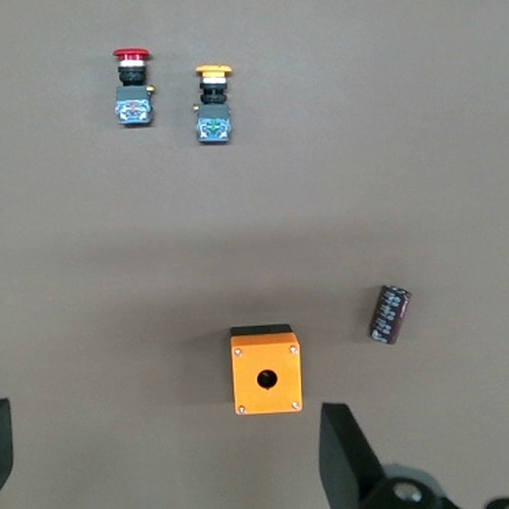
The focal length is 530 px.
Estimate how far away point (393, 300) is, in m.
0.594
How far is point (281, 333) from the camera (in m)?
0.596
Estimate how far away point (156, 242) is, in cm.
61.0
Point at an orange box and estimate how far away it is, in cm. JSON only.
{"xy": [267, 386], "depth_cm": 57.1}
